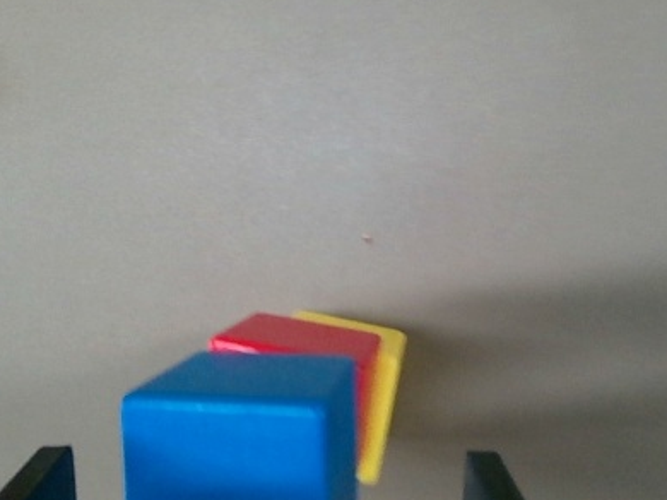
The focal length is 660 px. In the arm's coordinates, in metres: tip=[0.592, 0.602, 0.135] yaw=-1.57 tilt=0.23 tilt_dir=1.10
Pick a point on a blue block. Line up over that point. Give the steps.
Blue block: at (230, 497)
Where the gripper would land: (277, 468)
Gap right in the picture ≈ -0.002 m
Gap up in the picture ≈ 0.004 m
Picture right, in the arm's axes = (cos(yaw), sin(yaw)) = (cos(-1.57), sin(-1.57)) = (0.001, -1.000)
Picture up, in the arm's axes = (-sin(yaw), cos(yaw)) = (1.000, 0.001)
Move = gap right × picture right + gap up × picture up = -0.002 × (0.001, -1.000) + 0.004 × (1.000, 0.001) = (0.004, 0.002) m
Target = tip + move = (0.592, 0.602) + (0.004, 0.002) = (0.596, 0.604) m
Length of the move = √(0.004² + 0.002²) = 0.004 m
Lined up to begin with (within 0.02 m)? 0.004 < 0.02, so yes
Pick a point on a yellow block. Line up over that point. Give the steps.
Yellow block: at (383, 396)
Where the gripper would land: (277, 468)
Gap right in the picture ≈ 0.016 m
Gap up in the picture ≈ -0.006 m (measured in the arm's xy plane; from this camera angle, the point appears above the landing spot)
Picture right, in the arm's axes = (cos(yaw), sin(yaw)) = (cos(-1.57), sin(-1.57)) = (0.001, -1.000)
Picture up, in the arm's axes = (-sin(yaw), cos(yaw)) = (1.000, 0.001)
Move = gap right × picture right + gap up × picture up = 0.016 × (0.001, -1.000) + (-0.006) × (1.000, 0.001) = (-0.006, -0.016) m
Target = tip + move = (0.592, 0.602) + (-0.006, -0.016) = (0.586, 0.586) m
Length of the move = √((-0.006)² + (-0.016)²) = 0.017 m
Lined up to begin with (within 0.02 m)? 0.017 < 0.02, so yes
